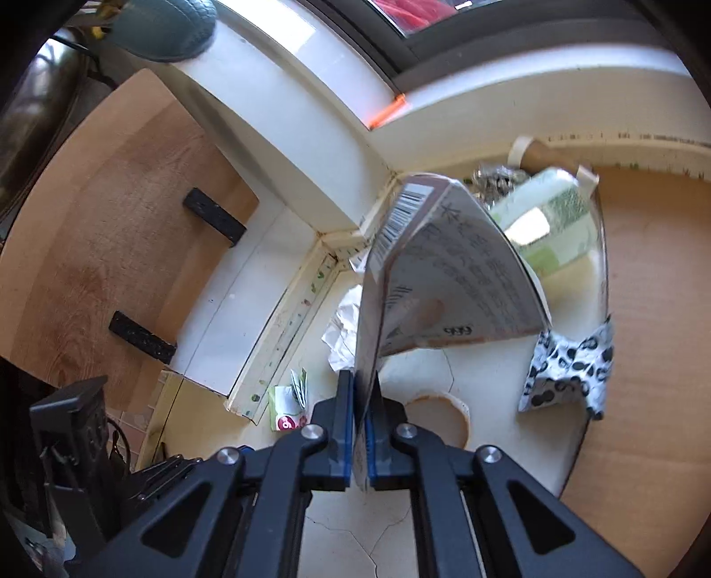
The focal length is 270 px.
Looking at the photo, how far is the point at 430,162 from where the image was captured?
292mm

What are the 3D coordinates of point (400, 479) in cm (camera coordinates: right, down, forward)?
(1.3, 5.0, 6.6)

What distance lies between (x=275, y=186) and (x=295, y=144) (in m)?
0.072

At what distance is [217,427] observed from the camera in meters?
0.386

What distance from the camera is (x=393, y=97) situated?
31.3cm

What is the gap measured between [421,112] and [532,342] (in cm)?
25.2

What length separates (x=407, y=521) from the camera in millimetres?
144

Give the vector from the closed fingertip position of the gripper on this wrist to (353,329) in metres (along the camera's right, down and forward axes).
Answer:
(-0.004, -0.017, 0.101)

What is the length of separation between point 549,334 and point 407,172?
269 mm

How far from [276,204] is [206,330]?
0.187m

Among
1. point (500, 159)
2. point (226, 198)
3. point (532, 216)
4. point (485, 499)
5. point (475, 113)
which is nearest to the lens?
point (485, 499)

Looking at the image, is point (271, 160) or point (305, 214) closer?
point (271, 160)

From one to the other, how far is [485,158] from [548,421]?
0.254 meters

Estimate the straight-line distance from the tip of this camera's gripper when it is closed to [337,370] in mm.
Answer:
90

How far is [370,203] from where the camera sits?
0.327 metres

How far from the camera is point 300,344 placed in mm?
348

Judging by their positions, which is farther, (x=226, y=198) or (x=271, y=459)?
(x=226, y=198)

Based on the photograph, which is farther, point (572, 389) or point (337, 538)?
point (337, 538)

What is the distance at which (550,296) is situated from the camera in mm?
164

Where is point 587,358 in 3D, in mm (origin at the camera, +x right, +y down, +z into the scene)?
(124, 28, 105)

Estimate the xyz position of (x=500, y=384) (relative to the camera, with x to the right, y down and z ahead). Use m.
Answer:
(0.097, 0.053, 0.161)

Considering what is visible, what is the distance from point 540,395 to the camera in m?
0.126

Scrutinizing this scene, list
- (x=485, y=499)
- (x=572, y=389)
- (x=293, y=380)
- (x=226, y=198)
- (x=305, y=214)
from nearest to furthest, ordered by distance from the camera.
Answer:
(x=485, y=499)
(x=572, y=389)
(x=226, y=198)
(x=293, y=380)
(x=305, y=214)

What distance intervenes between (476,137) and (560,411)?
26.5 cm

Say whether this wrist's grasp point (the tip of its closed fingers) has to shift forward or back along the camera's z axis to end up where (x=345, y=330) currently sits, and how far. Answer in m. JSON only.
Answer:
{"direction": "forward", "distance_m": 0.107}

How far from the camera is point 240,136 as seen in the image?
0.238 meters

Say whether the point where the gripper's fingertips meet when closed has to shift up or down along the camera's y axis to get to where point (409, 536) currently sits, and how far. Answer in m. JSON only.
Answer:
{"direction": "down", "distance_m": 0.122}
